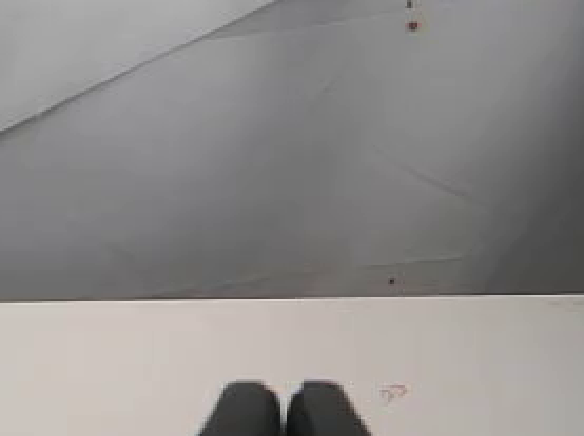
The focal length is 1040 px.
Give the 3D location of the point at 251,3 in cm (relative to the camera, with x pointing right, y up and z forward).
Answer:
(-3.5, 18.9, 91.4)

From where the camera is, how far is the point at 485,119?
96.6cm

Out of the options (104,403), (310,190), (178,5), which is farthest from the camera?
(310,190)

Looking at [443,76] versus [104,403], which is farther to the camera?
[443,76]

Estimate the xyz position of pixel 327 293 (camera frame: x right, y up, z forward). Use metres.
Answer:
(0.035, -0.075, 1.021)

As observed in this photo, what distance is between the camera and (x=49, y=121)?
0.95 m

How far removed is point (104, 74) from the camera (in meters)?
0.93

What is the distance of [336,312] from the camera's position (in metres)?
0.69

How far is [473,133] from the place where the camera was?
3.185ft

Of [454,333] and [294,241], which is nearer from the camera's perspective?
[454,333]

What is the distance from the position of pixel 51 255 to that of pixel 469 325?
1.556 ft

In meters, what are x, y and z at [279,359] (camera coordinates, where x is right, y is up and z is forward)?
(-0.008, -0.087, 0.635)

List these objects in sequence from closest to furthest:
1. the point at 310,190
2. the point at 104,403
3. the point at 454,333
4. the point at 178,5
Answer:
the point at 104,403, the point at 454,333, the point at 178,5, the point at 310,190

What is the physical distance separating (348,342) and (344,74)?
35.9cm

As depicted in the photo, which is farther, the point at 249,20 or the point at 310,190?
the point at 310,190

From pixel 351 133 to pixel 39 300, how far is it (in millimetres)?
345

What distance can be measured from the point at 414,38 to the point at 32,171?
37.2 cm

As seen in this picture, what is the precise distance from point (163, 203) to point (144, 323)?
1.020ft

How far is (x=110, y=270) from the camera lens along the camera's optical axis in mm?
1005

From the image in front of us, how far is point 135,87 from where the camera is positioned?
0.94m

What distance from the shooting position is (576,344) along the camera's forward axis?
648 mm

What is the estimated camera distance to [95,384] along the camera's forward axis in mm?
607

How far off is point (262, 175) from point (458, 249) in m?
0.20
